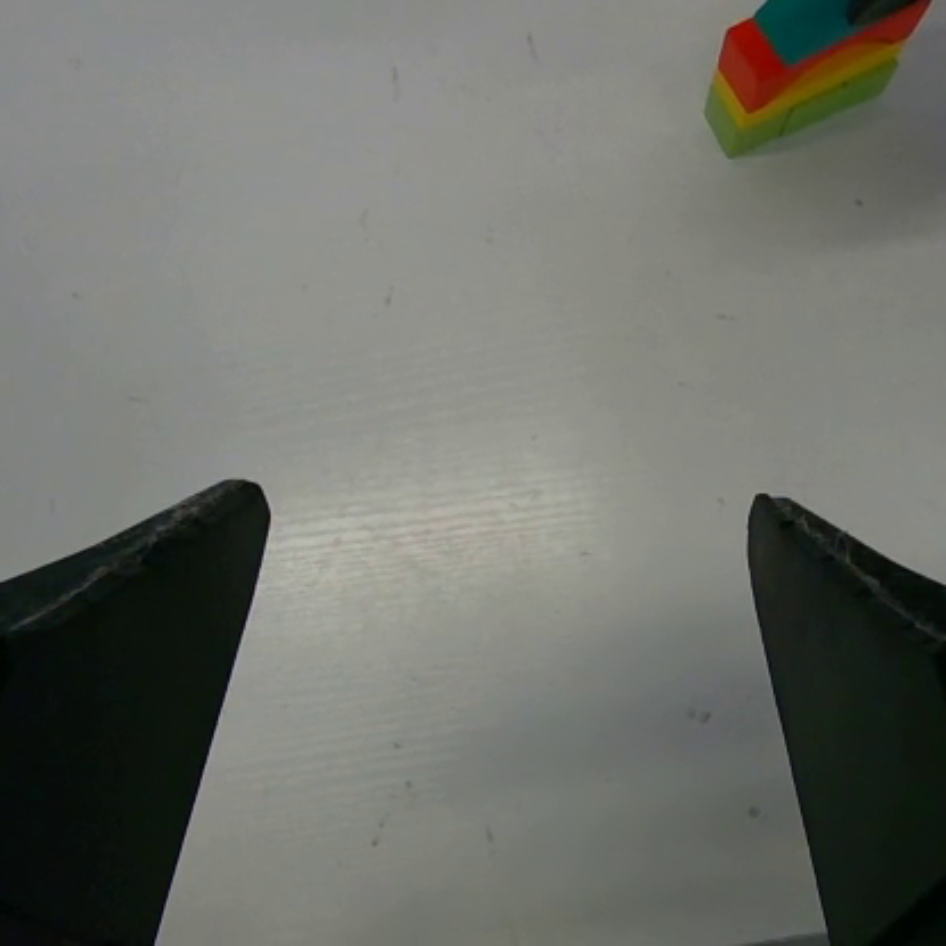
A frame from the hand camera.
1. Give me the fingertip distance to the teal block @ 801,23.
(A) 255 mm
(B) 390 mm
A
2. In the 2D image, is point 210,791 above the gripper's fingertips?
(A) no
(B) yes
A
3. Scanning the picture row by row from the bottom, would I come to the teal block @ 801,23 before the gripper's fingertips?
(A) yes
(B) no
B
